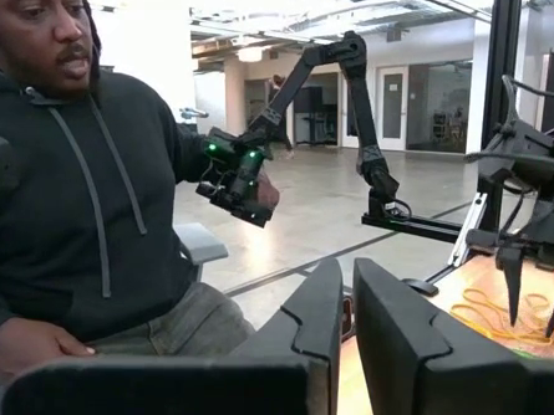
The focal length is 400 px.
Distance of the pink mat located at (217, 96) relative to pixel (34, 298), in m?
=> I can't spot any pink mat.
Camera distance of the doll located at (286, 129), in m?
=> I can't answer that: there isn't a doll in the photo.
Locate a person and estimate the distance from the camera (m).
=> (69, 193), 0.539 metres
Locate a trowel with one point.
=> I can't find the trowel in this picture.
